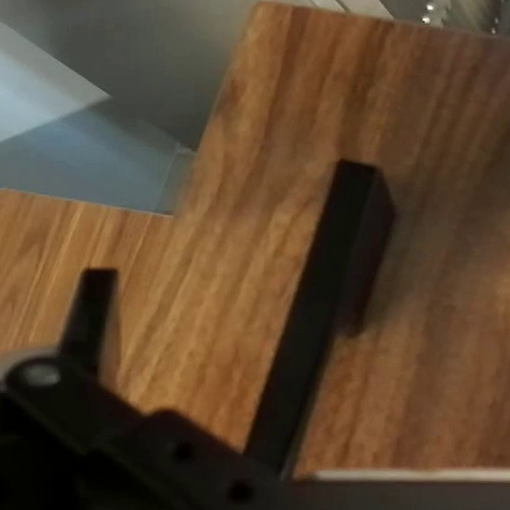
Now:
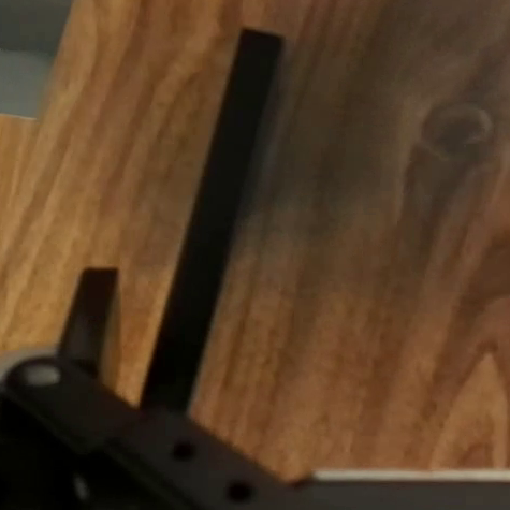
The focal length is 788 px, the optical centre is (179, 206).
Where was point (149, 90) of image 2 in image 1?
[268, 211]
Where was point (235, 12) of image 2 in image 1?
[353, 139]
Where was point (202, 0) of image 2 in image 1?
[322, 128]
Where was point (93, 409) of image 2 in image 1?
on the gripper
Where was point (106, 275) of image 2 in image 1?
on the gripper
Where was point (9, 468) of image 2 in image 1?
on the gripper
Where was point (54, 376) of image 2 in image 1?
on the gripper
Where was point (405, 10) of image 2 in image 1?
out of view
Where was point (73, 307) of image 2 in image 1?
on the gripper
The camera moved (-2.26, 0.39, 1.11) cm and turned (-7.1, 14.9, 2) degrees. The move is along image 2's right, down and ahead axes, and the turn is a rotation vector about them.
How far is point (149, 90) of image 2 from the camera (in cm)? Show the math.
Match in image 1: (268, 211)
Lens distortion: small
With the camera's turn undone = (268, 211) rotated by (7.1, -14.9, -2) degrees = (60, 113)
Shift in x = 60 − 149 = -89 px
Pixels from centre = 60 − 179 = -119 px
Depth = (focal length × move right − pixels from centre × move ahead) / shift = (788 × (-2.26) − (-119) × 1.11) / (-89) = (-1780.88 − (-132.09)) / (-89) = -1648.79 / (-89) = 18.5 cm
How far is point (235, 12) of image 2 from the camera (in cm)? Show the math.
Match in image 1: (353, 139)
Lens distortion: small
With the camera's turn undone = (353, 139) rotated by (7.1, -14.9, -2) degrees = (142, 39)
Shift in x = 142 − 235 = -93 px
Pixels from centre = 142 − 179 = -37 px
Depth = (focal length × move right − pixels from centre × move ahead) / shift = (788 × (-2.26) − (-37) × 1.11) / (-93) = (-1780.88 − (-41.07)) / (-93) = -1739.81 / (-93) = 18.7 cm
